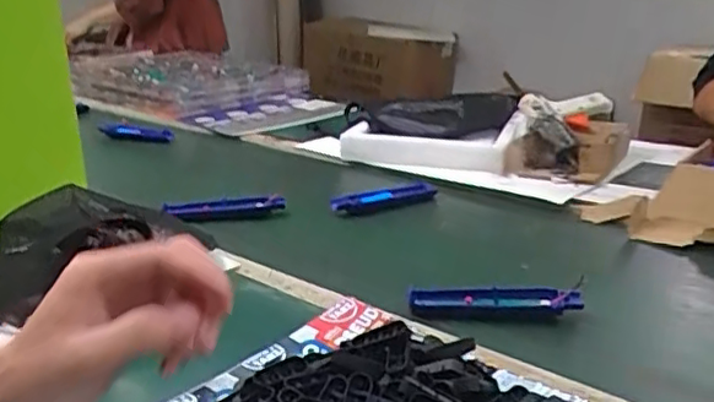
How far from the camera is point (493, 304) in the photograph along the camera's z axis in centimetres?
74.4

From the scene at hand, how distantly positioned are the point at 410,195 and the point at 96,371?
33.35 inches

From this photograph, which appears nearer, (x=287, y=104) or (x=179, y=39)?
(x=287, y=104)

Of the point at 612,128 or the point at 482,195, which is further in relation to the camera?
the point at 612,128

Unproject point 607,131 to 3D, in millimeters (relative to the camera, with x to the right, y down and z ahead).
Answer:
(459, -127, 1307)

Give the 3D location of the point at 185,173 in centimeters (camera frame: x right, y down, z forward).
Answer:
(-37.4, -6.0, 156.3)

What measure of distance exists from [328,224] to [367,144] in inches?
8.34

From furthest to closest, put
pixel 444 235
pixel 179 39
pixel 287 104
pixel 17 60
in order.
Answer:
pixel 179 39 > pixel 287 104 > pixel 444 235 > pixel 17 60

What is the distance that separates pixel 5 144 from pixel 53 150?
0.178 feet

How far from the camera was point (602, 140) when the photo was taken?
51.20 inches

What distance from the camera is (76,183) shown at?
36.31 inches

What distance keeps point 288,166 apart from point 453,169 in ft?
1.171

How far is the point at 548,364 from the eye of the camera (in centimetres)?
63.6

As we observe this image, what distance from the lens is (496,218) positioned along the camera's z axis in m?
1.099

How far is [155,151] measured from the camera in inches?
63.64

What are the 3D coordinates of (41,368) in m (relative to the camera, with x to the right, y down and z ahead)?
(-0.159, 0.084, 0.360)

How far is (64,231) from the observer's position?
80.1cm

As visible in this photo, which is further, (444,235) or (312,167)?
(312,167)

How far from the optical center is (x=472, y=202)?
1161 mm

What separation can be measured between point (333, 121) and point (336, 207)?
562mm

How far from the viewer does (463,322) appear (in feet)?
2.342

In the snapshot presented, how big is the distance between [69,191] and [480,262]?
0.547 m

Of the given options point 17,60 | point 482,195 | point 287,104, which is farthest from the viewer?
point 287,104
